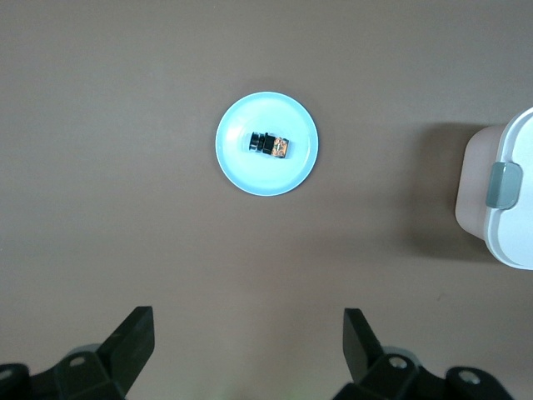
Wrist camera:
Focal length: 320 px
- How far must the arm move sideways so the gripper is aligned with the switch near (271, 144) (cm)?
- 1.4 centimeters to the right.
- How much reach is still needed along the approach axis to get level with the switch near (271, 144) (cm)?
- 42.2 centimeters.
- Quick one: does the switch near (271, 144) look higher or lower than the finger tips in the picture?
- Higher.
